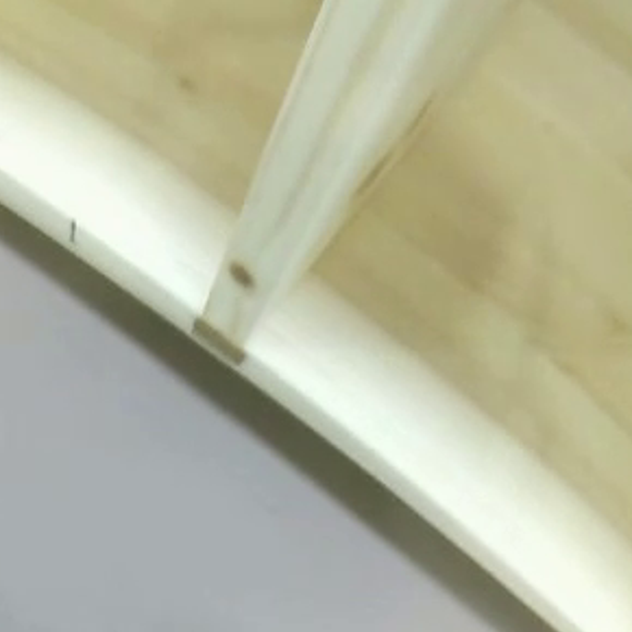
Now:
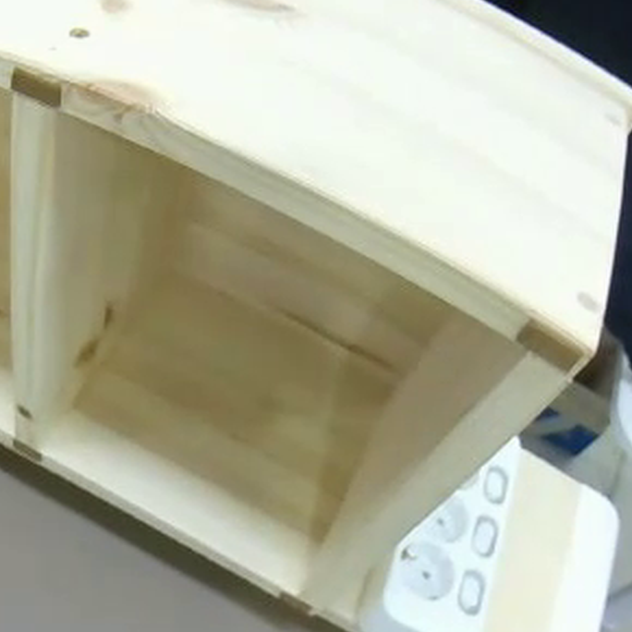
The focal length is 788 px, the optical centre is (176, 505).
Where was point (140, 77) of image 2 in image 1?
out of view
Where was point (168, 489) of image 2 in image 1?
[466, 454]
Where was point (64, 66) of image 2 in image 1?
out of view
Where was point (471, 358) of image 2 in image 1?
out of view
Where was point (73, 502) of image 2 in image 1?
[268, 426]
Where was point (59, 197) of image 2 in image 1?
out of view
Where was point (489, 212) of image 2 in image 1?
out of view
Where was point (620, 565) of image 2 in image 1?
out of view
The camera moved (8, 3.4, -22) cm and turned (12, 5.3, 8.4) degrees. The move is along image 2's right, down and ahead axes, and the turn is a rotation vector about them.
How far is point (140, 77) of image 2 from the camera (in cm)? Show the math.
Match in image 1: out of view, so can't triangulate
Estimated depth ≈ 24.5 cm
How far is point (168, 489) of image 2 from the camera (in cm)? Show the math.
Match in image 1: (466, 454)
Lens distortion: too large to triangulate
Estimated depth ≈ 48.3 cm
